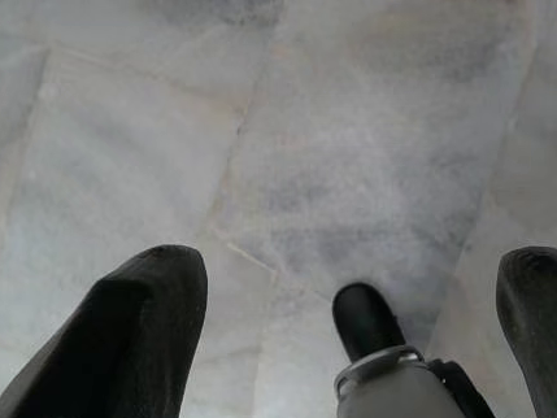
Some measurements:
Depth estimate for the spot at (86, 139), please. Use inches. Format: JSON
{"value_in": 27.5}
What depth would a depth sensor at the camera report for the spot at (209, 42)? Use inches. Format: JSON
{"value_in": 26.9}
Estimate the camera's range to the spot at (46, 49). Use inches. Format: JSON
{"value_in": 28.4}
What's the distance between the spot at (100, 69) and the spot at (283, 414)? Use inches. Format: JSON
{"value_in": 19.7}
How far is the spot at (418, 173) away from the spot at (209, 42)? Use inches. Format: JSON
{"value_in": 12.4}
So is the spot at (283, 414) further from the camera than 10 in, would you say? Format: JSON
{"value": true}
Give me the depth of the spot at (100, 69). Use inches. Format: JSON
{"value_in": 27.7}
